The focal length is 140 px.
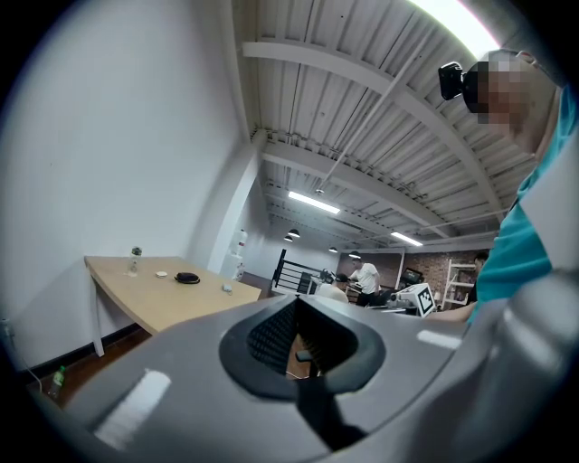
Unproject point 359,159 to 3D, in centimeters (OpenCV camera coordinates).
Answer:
(109.8, -115.1, 192.7)

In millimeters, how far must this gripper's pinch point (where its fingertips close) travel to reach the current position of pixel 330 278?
3200

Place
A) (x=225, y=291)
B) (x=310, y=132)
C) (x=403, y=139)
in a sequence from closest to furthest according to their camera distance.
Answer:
(x=225, y=291)
(x=403, y=139)
(x=310, y=132)

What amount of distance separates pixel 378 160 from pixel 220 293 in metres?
2.59

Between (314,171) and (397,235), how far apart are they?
103.87 inches

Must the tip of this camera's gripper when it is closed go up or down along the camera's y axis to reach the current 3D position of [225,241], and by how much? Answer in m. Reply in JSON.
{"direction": "down", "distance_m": 0.111}

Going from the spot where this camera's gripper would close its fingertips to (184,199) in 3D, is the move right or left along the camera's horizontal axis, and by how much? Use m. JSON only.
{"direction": "left", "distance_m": 1.024}

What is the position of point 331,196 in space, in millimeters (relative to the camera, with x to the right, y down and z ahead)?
(1032, -880, 3388)

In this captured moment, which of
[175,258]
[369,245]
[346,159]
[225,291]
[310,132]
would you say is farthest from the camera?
[369,245]

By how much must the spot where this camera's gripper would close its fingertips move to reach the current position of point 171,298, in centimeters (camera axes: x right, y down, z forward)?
(-60.6, 28.7, 39.7)

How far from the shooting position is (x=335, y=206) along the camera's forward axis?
2.74 meters

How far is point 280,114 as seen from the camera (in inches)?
60.87

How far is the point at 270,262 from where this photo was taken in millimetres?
5220

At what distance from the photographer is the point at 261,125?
1797 millimetres

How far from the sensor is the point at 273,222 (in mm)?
5380

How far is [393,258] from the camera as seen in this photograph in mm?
4453

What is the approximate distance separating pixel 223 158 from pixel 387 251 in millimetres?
5719

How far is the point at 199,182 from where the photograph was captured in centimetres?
121.4

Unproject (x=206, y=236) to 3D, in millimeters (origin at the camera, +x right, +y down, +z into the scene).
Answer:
(-1063, 73, 1552)

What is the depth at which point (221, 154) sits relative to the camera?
1.39 m

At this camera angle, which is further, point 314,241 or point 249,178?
point 314,241

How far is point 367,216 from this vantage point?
12.344 feet

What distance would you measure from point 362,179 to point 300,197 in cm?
122.0

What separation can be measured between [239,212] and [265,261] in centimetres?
347.4

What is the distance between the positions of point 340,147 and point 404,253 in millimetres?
4647

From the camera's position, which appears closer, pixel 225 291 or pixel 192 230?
pixel 225 291

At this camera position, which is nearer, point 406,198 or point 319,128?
point 319,128
